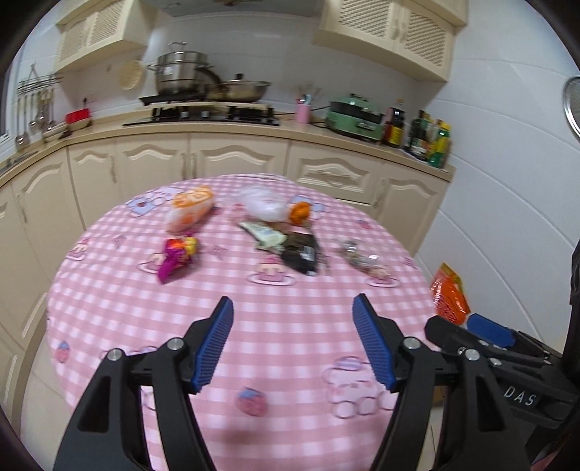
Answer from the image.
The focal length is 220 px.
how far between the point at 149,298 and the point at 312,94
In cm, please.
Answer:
135.4 cm
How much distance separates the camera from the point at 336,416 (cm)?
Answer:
14.0 cm
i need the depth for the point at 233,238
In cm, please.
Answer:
31.5 cm
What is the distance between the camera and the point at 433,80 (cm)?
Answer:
87.8 cm
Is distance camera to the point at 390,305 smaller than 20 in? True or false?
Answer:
true
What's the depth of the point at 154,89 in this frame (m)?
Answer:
0.988 m
